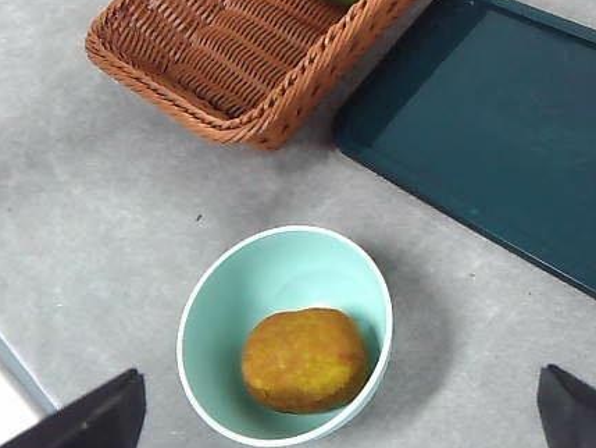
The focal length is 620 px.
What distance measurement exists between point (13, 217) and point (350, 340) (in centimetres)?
31.6

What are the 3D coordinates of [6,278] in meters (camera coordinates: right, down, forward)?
(-0.217, 0.041, 0.485)

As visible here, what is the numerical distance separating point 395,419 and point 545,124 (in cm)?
20.9

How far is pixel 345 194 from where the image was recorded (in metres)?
0.42

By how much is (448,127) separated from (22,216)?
0.34 metres

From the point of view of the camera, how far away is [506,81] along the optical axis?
421 millimetres

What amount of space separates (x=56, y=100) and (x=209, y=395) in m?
0.34

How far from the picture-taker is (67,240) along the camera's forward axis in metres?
0.48

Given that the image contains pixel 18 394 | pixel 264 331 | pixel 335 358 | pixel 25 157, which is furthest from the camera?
pixel 25 157

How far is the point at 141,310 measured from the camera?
17.08 inches

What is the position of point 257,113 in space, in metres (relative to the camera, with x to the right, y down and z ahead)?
(-0.025, -0.069, 0.394)

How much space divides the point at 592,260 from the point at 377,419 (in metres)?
0.15

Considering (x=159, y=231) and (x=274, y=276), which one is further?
(x=159, y=231)

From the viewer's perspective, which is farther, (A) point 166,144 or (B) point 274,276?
(A) point 166,144

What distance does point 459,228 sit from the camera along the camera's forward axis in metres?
0.39

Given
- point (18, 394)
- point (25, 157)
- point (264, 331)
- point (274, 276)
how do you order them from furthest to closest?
point (25, 157) > point (18, 394) > point (274, 276) > point (264, 331)

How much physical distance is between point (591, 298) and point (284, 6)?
0.33 metres

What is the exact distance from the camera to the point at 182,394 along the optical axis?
39.5 centimetres

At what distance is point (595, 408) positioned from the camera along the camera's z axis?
0.318 ft

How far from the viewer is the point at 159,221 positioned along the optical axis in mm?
465

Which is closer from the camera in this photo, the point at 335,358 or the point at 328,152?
the point at 335,358

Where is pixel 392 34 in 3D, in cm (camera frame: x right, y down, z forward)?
(7.2, -14.5, 47.8)

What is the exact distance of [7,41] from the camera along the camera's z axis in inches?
24.78
